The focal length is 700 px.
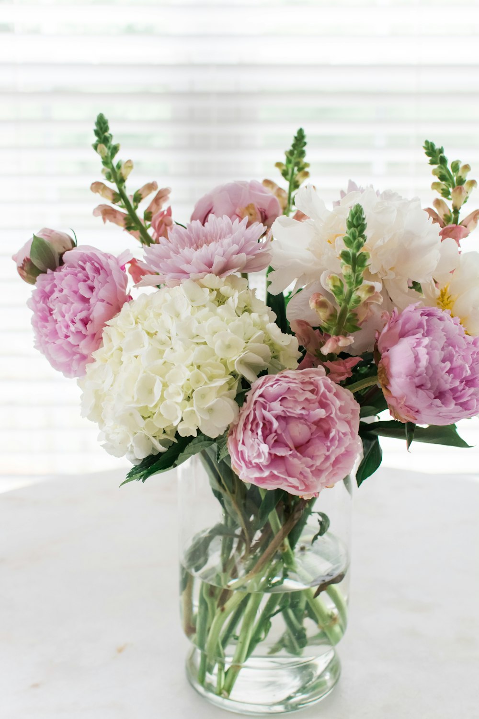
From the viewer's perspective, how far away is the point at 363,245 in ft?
1.66

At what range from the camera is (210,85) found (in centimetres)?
198

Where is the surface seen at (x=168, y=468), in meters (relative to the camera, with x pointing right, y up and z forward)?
(-0.06, -0.09, 0.56)

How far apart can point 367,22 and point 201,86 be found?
0.50 meters

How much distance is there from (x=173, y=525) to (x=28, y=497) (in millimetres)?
263

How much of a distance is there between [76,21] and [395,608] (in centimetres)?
178

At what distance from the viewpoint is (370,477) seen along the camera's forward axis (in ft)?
4.18

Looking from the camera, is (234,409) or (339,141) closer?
(234,409)

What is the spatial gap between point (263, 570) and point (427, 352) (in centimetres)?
28

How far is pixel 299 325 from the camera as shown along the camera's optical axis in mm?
553

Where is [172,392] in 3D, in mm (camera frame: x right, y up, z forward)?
(-50, -25, 518)

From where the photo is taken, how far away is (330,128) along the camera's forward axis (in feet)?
6.60

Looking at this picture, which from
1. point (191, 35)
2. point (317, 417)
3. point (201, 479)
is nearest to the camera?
point (317, 417)

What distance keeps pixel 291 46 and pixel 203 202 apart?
4.89 feet

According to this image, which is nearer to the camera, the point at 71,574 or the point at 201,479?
the point at 201,479

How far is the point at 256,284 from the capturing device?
79 cm

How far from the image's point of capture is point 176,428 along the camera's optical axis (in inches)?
21.7

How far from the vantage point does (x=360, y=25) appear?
196 centimetres

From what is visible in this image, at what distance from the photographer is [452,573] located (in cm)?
96

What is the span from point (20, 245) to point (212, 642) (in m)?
1.61

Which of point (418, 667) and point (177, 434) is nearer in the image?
point (177, 434)

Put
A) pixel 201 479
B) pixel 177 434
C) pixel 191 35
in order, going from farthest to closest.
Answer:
pixel 191 35, pixel 201 479, pixel 177 434

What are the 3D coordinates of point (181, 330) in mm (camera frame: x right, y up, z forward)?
(-43, 21, 527)
